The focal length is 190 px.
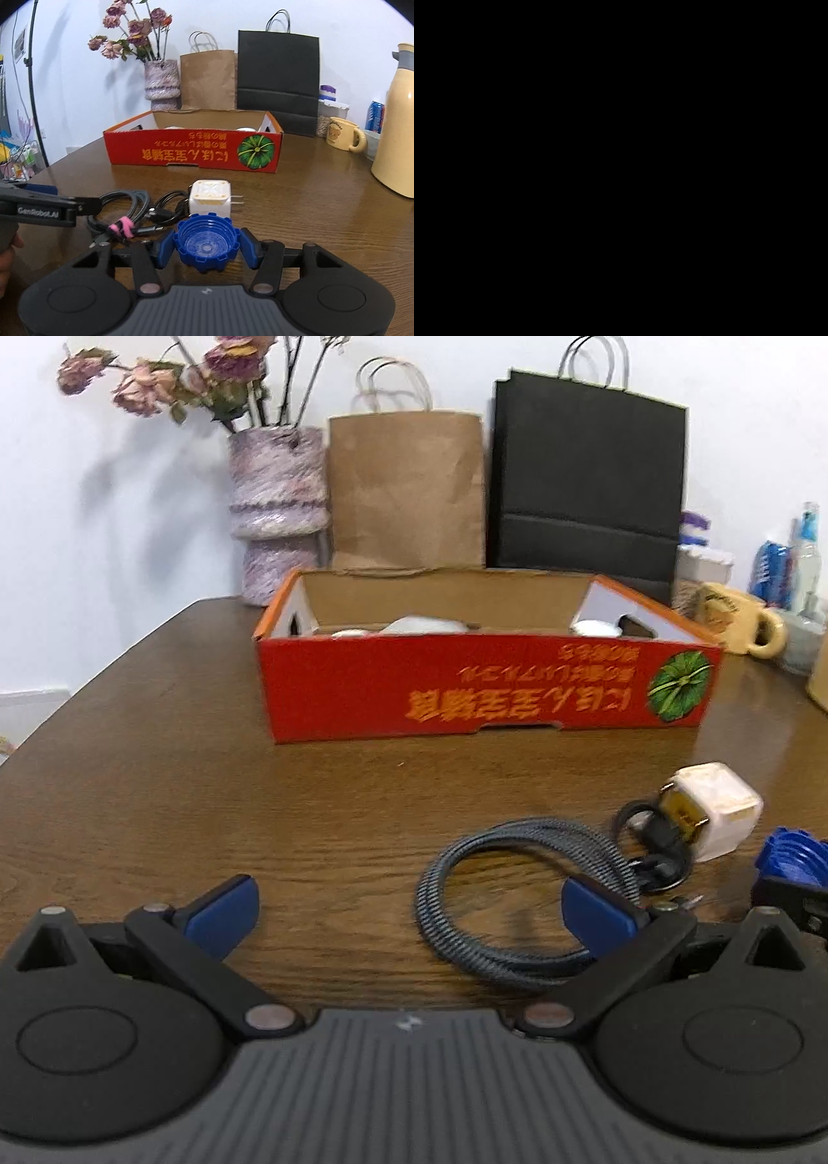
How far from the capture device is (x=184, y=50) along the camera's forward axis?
1.981 ft

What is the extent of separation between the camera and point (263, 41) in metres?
0.43

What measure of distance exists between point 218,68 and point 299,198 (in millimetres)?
525

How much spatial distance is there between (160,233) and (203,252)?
8.3 centimetres

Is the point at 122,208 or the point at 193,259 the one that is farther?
the point at 122,208

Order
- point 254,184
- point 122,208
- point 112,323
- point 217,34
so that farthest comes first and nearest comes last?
1. point 217,34
2. point 254,184
3. point 122,208
4. point 112,323

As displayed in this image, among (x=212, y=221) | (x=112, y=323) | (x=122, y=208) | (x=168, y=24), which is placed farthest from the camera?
(x=168, y=24)

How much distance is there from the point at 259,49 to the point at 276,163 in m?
0.40

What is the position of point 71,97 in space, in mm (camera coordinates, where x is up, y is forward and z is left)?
(550, 869, 840)

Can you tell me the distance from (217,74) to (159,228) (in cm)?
56.8

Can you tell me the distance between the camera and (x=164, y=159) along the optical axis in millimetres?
335

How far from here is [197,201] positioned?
0.20 meters

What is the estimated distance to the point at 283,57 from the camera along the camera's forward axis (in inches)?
17.27

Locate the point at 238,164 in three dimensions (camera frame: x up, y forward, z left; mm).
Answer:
(37, 314, -52)

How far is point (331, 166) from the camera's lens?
341 millimetres

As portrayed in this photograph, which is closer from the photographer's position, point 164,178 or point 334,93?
point 164,178

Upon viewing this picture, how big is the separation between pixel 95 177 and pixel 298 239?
346 millimetres

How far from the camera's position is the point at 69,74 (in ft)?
2.58

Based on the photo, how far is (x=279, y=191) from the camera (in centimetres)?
26.7

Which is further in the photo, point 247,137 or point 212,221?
point 247,137

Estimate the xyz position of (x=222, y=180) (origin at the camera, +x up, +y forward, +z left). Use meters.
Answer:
(0.007, 0.226, -0.017)

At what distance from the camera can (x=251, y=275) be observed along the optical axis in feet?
0.50
